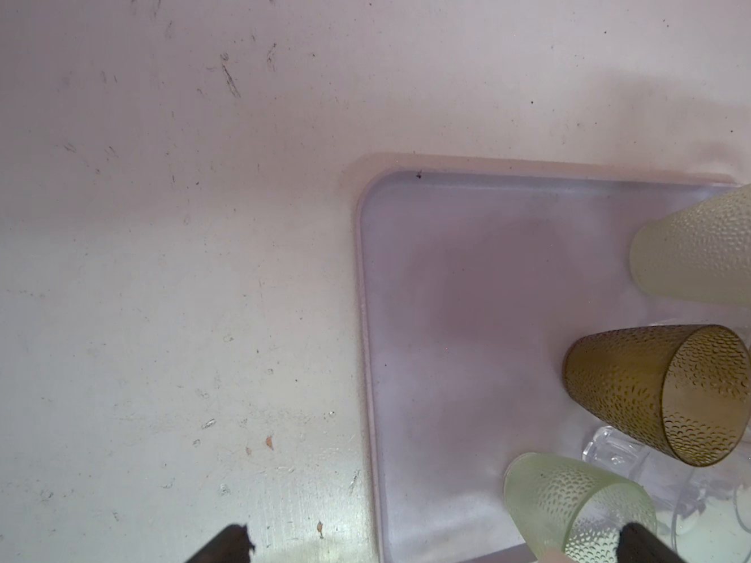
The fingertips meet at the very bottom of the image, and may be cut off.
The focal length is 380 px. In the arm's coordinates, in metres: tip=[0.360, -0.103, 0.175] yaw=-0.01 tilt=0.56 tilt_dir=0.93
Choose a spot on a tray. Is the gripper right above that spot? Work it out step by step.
Tray: pixel (450, 351)
Spot straight below the gripper: (345, 412)
Error right in the image: about 0.072 m
Error up in the image: about 0.036 m
Image right, in the arm's axes = (cos(yaw), sin(yaw)) = (cos(-0.01), sin(-0.01)) = (1.000, -0.010)
Image up, in the arm's axes = (-sin(yaw), cos(yaw)) = (0.010, 1.000)
Move = error right * image right + error up * image up = 0.072 * (1.000, -0.010) + 0.036 * (0.010, 1.000) = (0.072, 0.035) m
New position = tip + move = (0.360, -0.103) + (0.072, 0.035) = (0.432, -0.068) m
Distance to move = sqrt(0.072^2 + 0.035^2) = 0.080 m
Lined up (within 0.02 m)? 0.080 >= 0.02, so no
